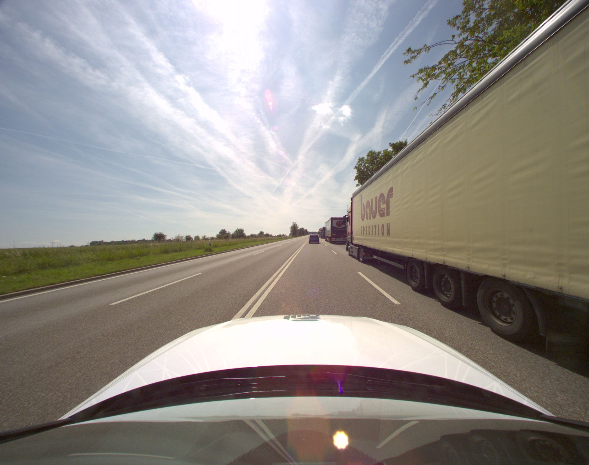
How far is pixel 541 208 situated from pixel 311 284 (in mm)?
5164

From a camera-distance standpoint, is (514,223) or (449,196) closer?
(514,223)

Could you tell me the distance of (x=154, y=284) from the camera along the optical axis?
23.3 feet

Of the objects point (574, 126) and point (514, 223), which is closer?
point (574, 126)

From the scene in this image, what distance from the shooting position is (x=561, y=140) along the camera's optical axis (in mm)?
2374

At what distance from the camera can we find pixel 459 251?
13.1 feet

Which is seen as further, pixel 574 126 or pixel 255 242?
pixel 255 242

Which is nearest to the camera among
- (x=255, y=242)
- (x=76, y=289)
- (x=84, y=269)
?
(x=76, y=289)

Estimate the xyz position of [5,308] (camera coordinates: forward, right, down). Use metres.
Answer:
(4.97, -6.61, 1.72)

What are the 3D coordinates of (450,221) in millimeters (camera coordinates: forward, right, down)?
(4229, 2917, -183)

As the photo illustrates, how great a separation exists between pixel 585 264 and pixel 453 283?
7.37ft

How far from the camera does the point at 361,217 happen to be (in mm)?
11447

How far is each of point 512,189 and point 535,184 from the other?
29 cm

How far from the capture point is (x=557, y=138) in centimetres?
241

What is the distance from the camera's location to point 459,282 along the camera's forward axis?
4.19m

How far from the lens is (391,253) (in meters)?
7.29

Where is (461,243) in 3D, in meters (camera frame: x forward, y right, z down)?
(3.95, 2.93, 0.22)

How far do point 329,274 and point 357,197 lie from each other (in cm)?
572

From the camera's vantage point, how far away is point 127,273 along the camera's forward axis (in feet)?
30.7

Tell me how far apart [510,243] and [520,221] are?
12.9 inches

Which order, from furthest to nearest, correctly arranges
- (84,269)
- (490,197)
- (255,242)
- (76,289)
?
(255,242)
(84,269)
(76,289)
(490,197)

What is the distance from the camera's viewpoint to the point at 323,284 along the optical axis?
6.63 meters

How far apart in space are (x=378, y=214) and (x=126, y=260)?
42.0ft
